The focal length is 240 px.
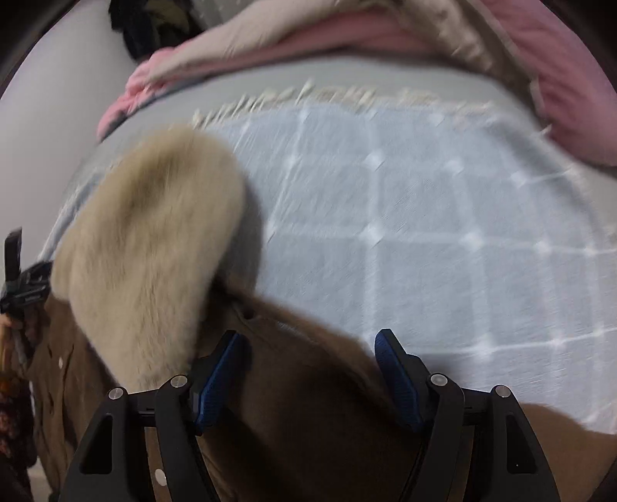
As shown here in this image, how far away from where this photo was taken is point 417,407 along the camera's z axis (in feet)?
0.204

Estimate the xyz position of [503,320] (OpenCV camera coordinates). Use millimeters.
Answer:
(112, 30, 101)

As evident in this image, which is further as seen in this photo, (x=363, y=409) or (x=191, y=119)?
(x=191, y=119)

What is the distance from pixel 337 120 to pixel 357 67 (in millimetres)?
157

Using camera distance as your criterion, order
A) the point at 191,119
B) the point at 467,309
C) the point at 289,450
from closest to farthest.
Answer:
the point at 289,450 < the point at 467,309 < the point at 191,119

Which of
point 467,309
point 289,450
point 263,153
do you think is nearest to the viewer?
point 289,450

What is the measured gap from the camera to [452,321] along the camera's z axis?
10.9 centimetres

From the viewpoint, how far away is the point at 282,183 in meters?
0.170

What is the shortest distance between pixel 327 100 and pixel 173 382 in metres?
0.271

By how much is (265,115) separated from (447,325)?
25.7 centimetres

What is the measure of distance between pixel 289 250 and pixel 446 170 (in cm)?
13.1

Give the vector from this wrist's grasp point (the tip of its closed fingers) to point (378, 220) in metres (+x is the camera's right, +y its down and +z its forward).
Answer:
(0.042, -0.066, 0.013)

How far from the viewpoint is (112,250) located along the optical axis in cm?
12.0

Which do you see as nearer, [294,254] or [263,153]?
[294,254]

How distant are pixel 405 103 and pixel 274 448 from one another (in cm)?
29.8

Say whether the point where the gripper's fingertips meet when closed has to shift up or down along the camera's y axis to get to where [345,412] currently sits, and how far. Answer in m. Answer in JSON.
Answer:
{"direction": "down", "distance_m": 0.031}

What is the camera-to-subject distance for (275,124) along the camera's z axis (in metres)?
0.206

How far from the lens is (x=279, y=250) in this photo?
0.484 feet

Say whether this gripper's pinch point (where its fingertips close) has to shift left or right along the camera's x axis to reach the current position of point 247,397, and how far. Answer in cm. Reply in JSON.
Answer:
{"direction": "left", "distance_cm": 3.2}

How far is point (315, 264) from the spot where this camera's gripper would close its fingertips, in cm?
4.0

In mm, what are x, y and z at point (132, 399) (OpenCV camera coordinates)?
(-68, 50, 61)

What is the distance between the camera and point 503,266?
0.368ft

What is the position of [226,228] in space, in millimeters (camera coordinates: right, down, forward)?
(-47, -22, 128)

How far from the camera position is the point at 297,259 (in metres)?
0.142

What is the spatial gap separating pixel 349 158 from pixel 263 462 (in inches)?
8.04

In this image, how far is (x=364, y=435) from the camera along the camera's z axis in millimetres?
88

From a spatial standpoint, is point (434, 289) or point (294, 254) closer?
point (434, 289)
